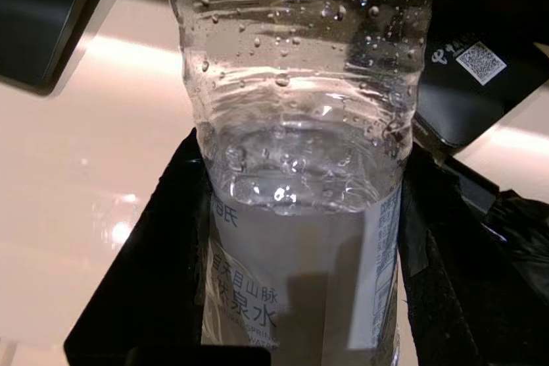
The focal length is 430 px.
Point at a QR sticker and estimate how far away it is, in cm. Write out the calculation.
Pixel: (482, 62)
Edges: (467, 48), (495, 76)
Size in pixels = sqrt((495 - 467)**2 + (76 - 48)**2) = 40 px
Real size ~ 2.3 cm
Distance from the camera = focal length * real size / size in pixels = 430 * 2.3 / 40 = 24.7 cm
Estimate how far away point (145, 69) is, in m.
0.290
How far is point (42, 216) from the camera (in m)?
0.263
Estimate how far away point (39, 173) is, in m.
0.270
